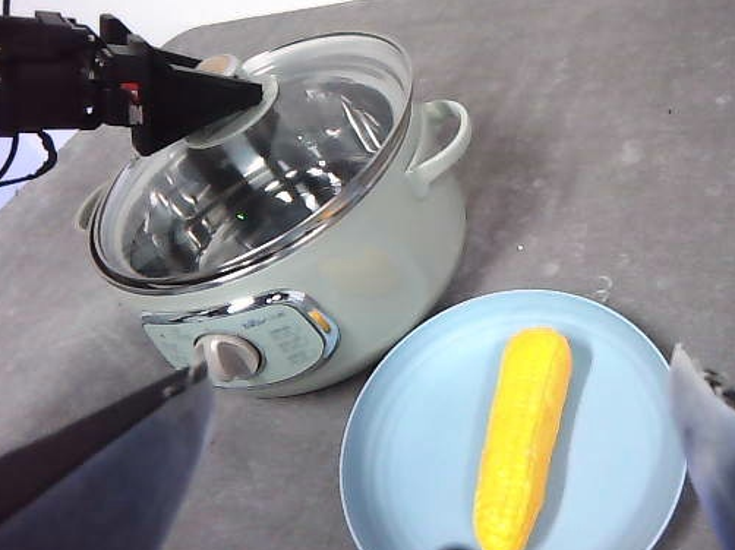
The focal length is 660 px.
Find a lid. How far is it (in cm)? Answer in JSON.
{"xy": [218, 204], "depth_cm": 53.3}
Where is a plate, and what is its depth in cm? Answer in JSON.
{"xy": [413, 436], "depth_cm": 41.3}
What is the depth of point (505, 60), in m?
0.69
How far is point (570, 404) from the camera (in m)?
0.39
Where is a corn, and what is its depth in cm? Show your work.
Position in the image: (533, 378)
Edges: (486, 437), (552, 451)
Size in the image = sqrt((552 - 486)^2 + (451 - 437)^2) = 67 px
True size: about 3.6 cm
Distance = focal length * true size / size in the image = 660 * 3.6 / 67 = 35.5 cm
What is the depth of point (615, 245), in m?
0.47
